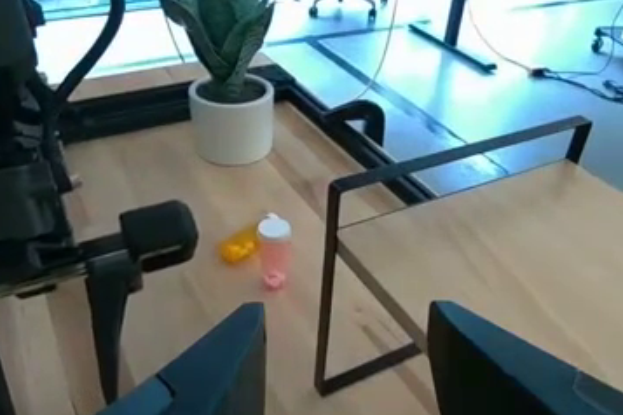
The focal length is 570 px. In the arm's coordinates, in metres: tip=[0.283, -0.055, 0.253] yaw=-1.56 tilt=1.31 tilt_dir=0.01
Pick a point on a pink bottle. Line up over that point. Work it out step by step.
Pink bottle: at (274, 229)
Spot straight below the gripper: below the picture
Gap right in the picture ≈ -0.031 m
Gap up in the picture ≈ 0.302 m
Picture right, in the arm's axes = (cos(yaw), sin(yaw)) = (cos(-1.56), sin(-1.56)) = (0.011, -1.000)
Picture up, in the arm's axes = (-sin(yaw), cos(yaw)) = (1.000, 0.011)
Move = gap right * picture right + gap up * picture up = -0.031 * (0.011, -1.000) + 0.302 * (1.000, 0.011) = (0.302, 0.034) m
Goal = tip + move = (0.283, -0.055) + (0.302, 0.034) = (0.585, -0.021) m
Length of the move = sqrt(0.302^2 + 0.034^2) = 0.304 m
Lined up to begin with (within 0.02 m)? 0.304 >= 0.02, so no
